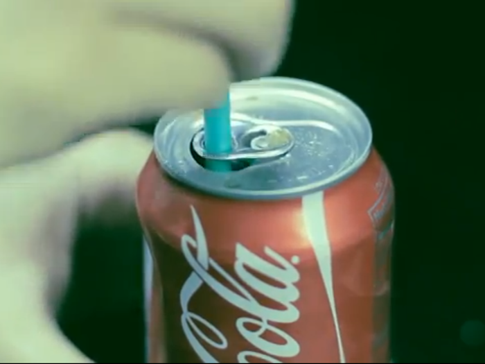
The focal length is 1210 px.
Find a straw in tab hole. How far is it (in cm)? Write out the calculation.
Position in the image: (218, 135)
Endpoints: (217, 171), (228, 92)
Apparent span = √((228 − 217)² + (171 − 92)²) = 80 px
Actual span ≈ 1.9 cm
Distance = focal length × actual span ÷ apparent span = 1210 × 1.9 ÷ 80 = 28.7 cm
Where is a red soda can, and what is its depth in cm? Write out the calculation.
Position in the image: (270, 234)
Endpoints: (258, 360), (283, 78)
Apparent span = √((283 − 258)² + (360 − 78)²) = 283 px
Actual span ≈ 7.1 cm
Distance = focal length × actual span ÷ apparent span = 1210 × 7.1 ÷ 283 = 30.4 cm
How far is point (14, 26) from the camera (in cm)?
21.3
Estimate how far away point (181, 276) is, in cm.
30.3
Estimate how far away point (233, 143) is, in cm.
30.3
